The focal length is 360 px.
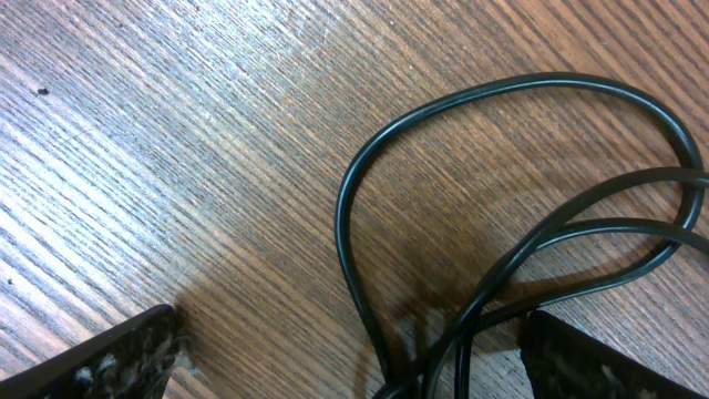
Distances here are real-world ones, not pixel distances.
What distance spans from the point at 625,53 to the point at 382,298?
0.289ft

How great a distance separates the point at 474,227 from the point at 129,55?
0.098m

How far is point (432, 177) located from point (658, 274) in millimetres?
68

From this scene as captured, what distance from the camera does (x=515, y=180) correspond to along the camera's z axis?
93mm

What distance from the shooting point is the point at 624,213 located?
95 mm

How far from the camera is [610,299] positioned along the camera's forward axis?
98mm

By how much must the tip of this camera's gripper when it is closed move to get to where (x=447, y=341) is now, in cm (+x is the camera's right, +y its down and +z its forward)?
(2.5, 0.4, 0.0)

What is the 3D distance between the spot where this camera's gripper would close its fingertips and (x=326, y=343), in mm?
10

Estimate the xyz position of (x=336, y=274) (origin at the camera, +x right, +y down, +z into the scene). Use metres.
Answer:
(-0.005, 0.020, 0.097)

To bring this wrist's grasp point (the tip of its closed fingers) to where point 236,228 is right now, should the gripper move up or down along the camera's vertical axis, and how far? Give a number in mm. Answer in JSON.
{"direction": "up", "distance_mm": 26}

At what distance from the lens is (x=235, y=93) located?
3.52 inches

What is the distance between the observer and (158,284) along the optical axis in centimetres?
9.7

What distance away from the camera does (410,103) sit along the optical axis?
0.297ft

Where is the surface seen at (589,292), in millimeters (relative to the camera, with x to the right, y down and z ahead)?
(64, 25, 96)

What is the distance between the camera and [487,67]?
0.293ft

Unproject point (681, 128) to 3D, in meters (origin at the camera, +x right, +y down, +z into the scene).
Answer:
(0.081, -0.018, 0.089)

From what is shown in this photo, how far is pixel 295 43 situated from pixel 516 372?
0.107 metres

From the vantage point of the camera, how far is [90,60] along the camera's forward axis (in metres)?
0.088

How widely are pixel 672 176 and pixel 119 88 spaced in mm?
141

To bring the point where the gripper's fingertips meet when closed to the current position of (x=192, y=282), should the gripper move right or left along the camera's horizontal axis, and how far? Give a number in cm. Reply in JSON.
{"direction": "left", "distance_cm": 4.3}

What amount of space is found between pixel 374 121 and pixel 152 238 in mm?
66

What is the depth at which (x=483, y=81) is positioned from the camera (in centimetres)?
9.0
